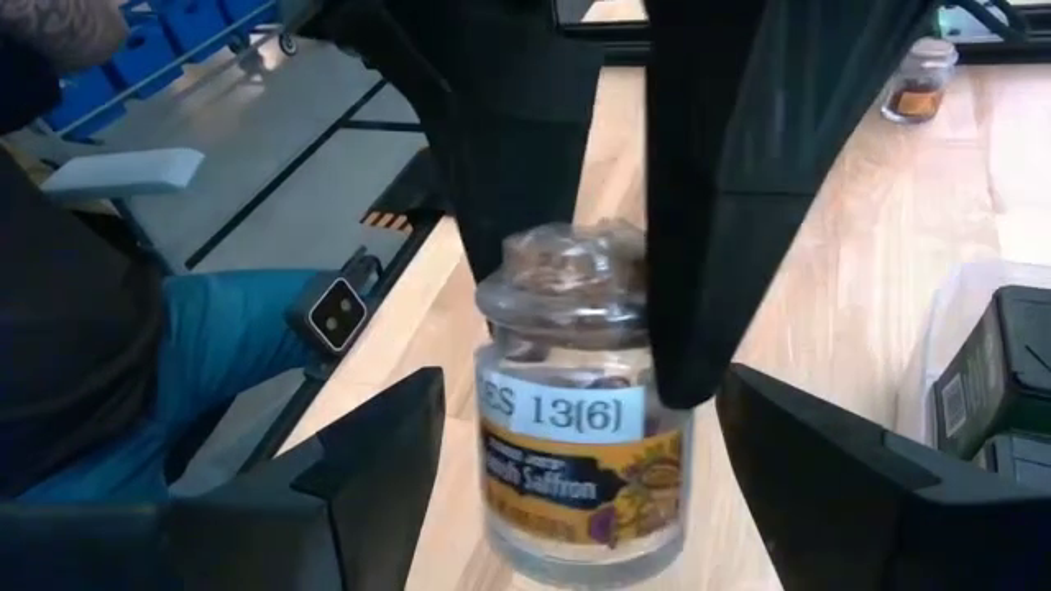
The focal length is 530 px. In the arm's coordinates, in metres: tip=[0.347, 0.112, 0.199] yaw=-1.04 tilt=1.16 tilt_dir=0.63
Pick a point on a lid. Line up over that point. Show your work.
Lid: at (565, 261)
Going straight down, the gripper lands at: (578, 387)
Gap right in the picture ≈ 0.004 m
Gap up in the picture ≈ -0.001 m
Picture right, in the arm's axes = (cos(yaw), sin(yaw)) = (cos(-1.04), sin(-1.04)) = (0.506, -0.862)
Picture up, in the arm's axes = (-sin(yaw), cos(yaw)) = (0.862, 0.506)
Move = gap right · picture right + gap up · picture up = 0.004 · (0.506, -0.862) + (-0.001) · (0.862, 0.506) = (0.001, -0.004) m
Goal = tip + move = (0.347, 0.112) + (0.001, -0.004) = (0.348, 0.108) m
Length of the move = √(0.001² + (-0.004)²) = 0.004 m
Lined up before moving (within 0.02 m)? 0.004 < 0.02, so yes
